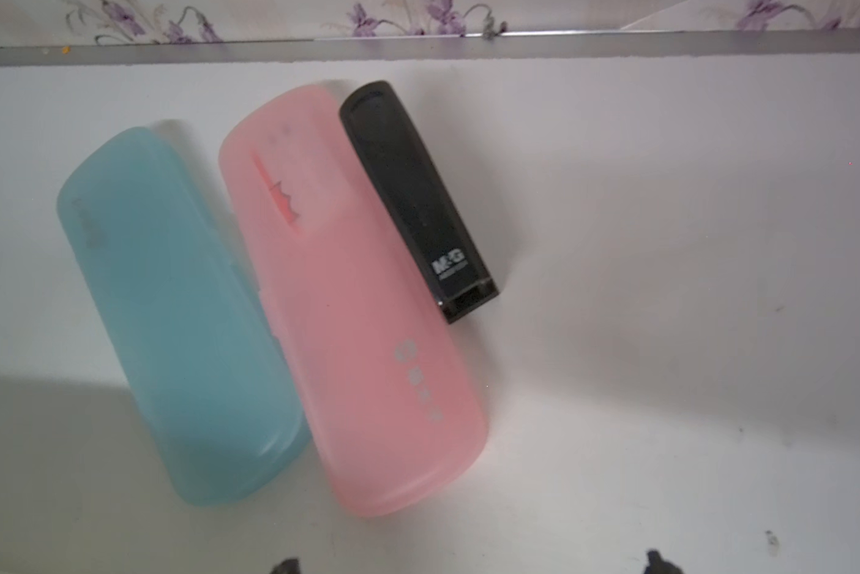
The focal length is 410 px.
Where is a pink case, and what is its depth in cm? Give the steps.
Pixel: (352, 302)
Endpoints: (270, 101), (428, 495)
Span in the image = √((428 - 270)² + (495 - 101)²) = 424 px
Real span ≈ 22.1 cm
Distance from the camera = focal length × real span / span in the image = 410 × 22.1 / 424 = 21.4 cm
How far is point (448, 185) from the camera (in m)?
0.222
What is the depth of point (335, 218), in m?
0.208
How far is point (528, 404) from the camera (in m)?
0.188
